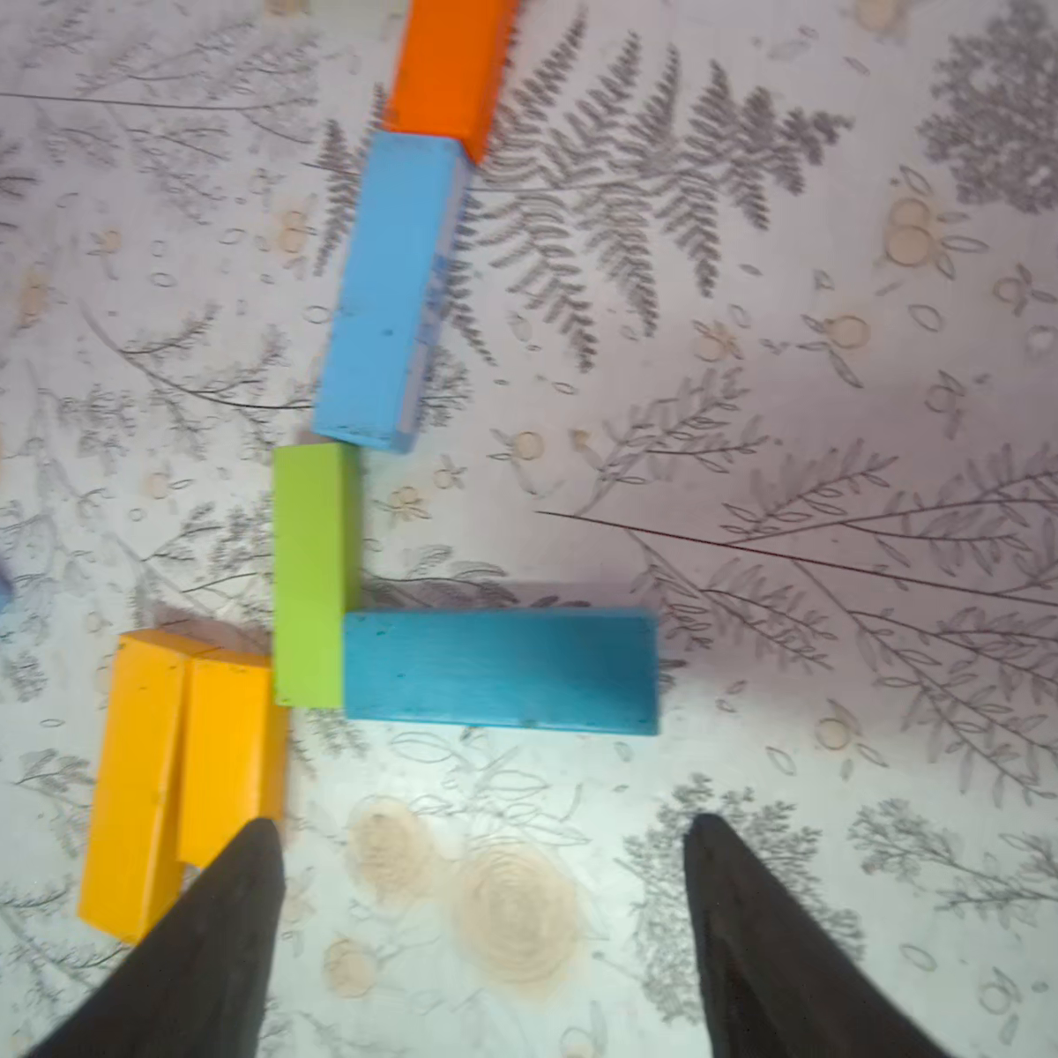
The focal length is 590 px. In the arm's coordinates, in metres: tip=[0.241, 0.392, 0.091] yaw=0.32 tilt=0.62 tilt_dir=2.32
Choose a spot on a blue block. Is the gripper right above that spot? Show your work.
Blue block: at (562, 670)
Spot straight below the gripper: (560, 732)
Error right in the image ≈ 0.003 m
Error up in the image ≈ 0.018 m
Image right, in the arm's axes = (cos(yaw), sin(yaw)) = (cos(0.32), sin(0.32)) = (0.949, 0.315)
Image up, in the arm's axes = (-sin(yaw), cos(yaw)) = (-0.315, 0.949)
Move = error right * image right + error up * image up = 0.003 * (0.949, 0.315) + 0.018 * (-0.315, 0.949) = (-0.003, 0.018) m
Target = tip + move = (0.241, 0.392) + (-0.003, 0.018) = (0.238, 0.410) m
Distance to move = sqrt((-0.003)^2 + 0.018^2) = 0.018 m
Lined up (within 0.02 m)? 0.018 < 0.02, so yes
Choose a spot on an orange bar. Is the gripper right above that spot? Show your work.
Orange bar: at (450, 90)
Spot straight below the gripper: (560, 732)
Error right in the image ≈ -0.027 m
Error up in the image ≈ 0.172 m
Image right, in the arm's axes = (cos(yaw), sin(yaw)) = (cos(0.32), sin(0.32)) = (0.949, 0.315)
Image up, in the arm's axes = (-sin(yaw), cos(yaw)) = (-0.315, 0.949)
Move = error right * image right + error up * image up = -0.027 * (0.949, 0.315) + 0.172 * (-0.315, 0.949) = (-0.080, 0.155) m
Target = tip + move = (0.241, 0.392) + (-0.080, 0.155) = (0.161, 0.547) m
Distance to move = sqrt((-0.080)^2 + 0.155^2) = 0.174 m
Lined up (within 0.02 m)? 0.174 >= 0.02, so no
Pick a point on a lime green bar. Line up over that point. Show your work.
Lime green bar: at (316, 472)
Spot straight below the gripper: (560, 732)
Error right in the image ≈ -0.072 m
Error up in the image ≈ 0.070 m
Image right, in the arm's axes = (cos(yaw), sin(yaw)) = (cos(0.32), sin(0.32)) = (0.949, 0.315)
Image up, in the arm's axes = (-sin(yaw), cos(yaw)) = (-0.315, 0.949)
Move = error right * image right + error up * image up = -0.072 * (0.949, 0.315) + 0.070 * (-0.315, 0.949) = (-0.090, 0.044) m
Target = tip + move = (0.241, 0.392) + (-0.090, 0.044) = (0.151, 0.436) m
Distance to move = sqrt((-0.090)^2 + 0.044^2) = 0.100 m
Lined up already (within 0.02 m)? 0.100 >= 0.02, so no
